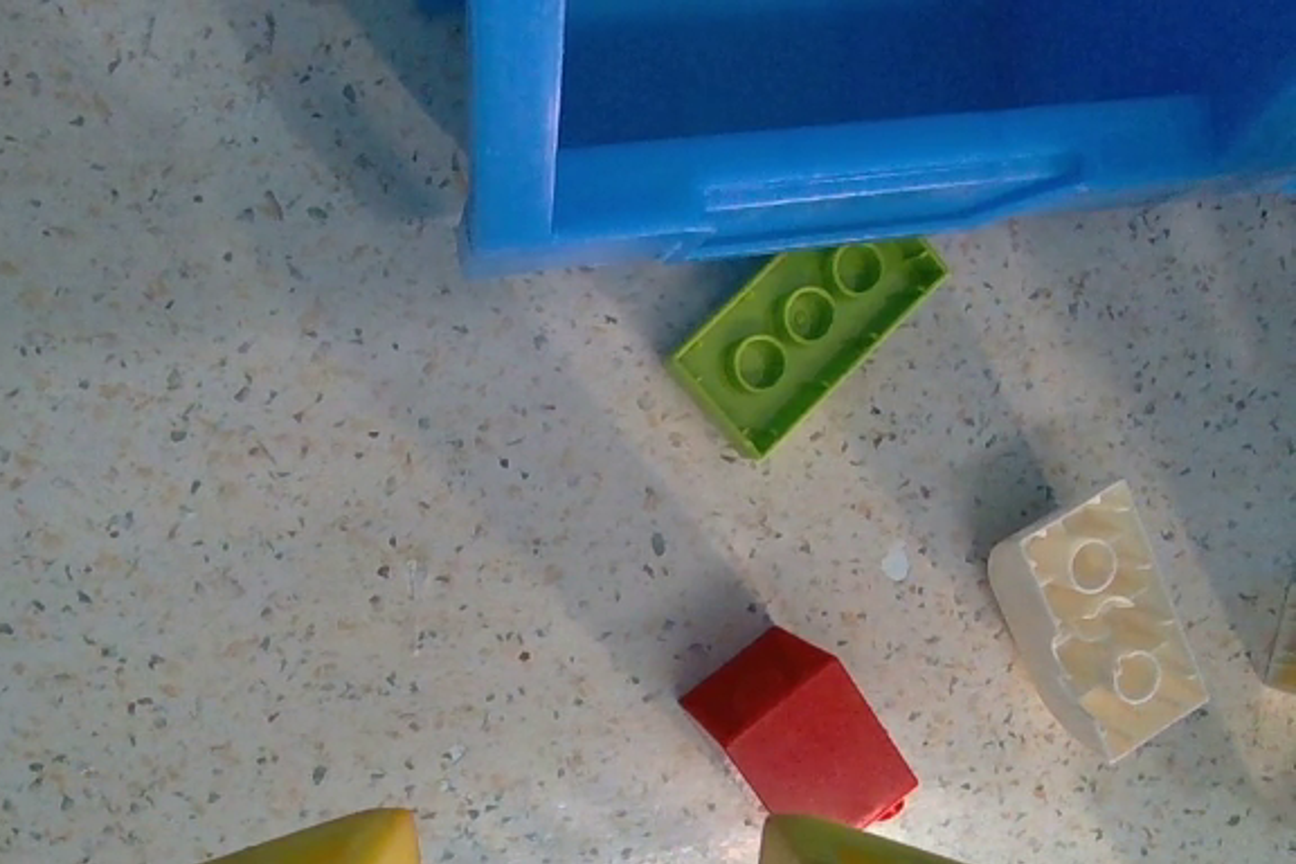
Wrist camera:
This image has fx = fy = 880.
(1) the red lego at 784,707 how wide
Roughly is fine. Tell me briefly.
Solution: Somewhere near 31 millimetres.
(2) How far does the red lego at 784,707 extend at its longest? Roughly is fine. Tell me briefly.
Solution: I'd put the red lego at 784,707 at 47 millimetres.
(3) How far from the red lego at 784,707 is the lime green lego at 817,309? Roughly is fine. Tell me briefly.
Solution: Just about 90 millimetres.
